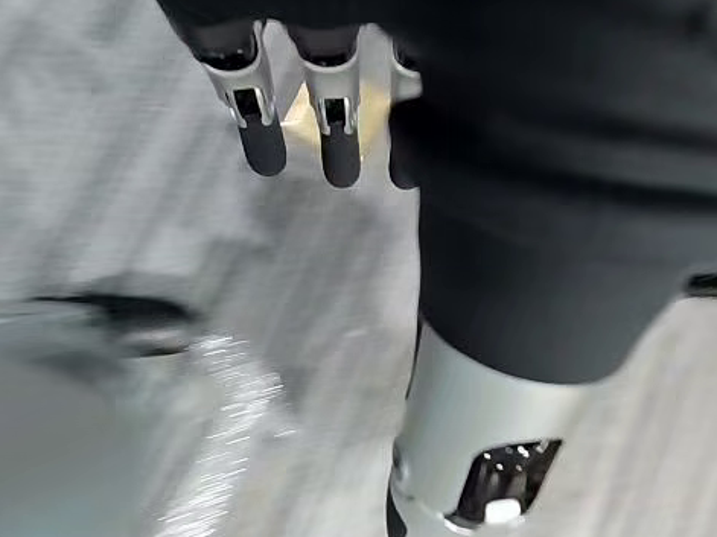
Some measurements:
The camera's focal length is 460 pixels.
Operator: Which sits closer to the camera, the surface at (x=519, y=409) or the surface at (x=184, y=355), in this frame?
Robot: the surface at (x=519, y=409)
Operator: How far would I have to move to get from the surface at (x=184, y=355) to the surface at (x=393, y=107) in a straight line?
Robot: 60.2 centimetres
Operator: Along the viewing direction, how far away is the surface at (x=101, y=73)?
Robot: 62.1 centimetres
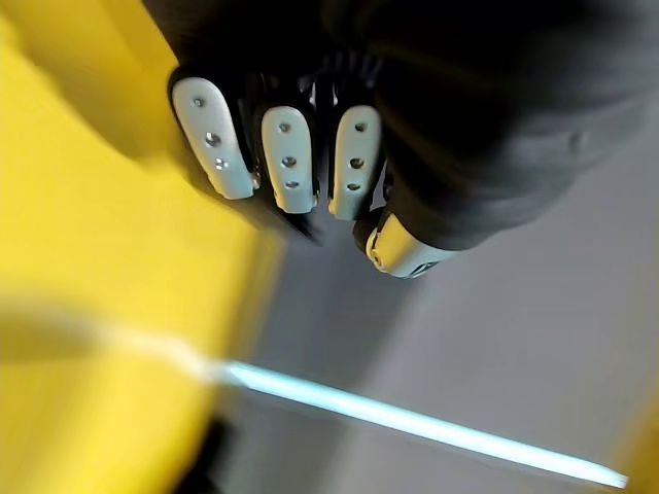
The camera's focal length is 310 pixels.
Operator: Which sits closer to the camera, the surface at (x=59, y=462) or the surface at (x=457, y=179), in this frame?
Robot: the surface at (x=457, y=179)
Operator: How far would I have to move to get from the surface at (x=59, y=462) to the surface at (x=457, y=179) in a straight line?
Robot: 21.6 centimetres
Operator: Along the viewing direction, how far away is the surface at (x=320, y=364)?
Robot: 63.3 centimetres
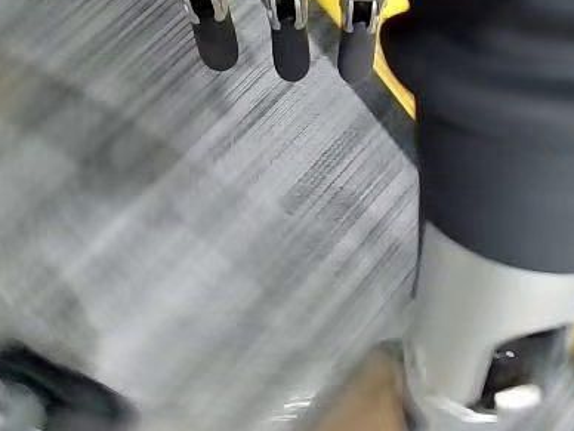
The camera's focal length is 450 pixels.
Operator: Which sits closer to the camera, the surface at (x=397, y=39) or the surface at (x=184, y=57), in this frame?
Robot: the surface at (x=397, y=39)
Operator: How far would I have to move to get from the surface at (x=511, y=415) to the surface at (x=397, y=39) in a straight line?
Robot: 8.9 centimetres
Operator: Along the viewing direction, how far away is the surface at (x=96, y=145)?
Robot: 57.2 centimetres
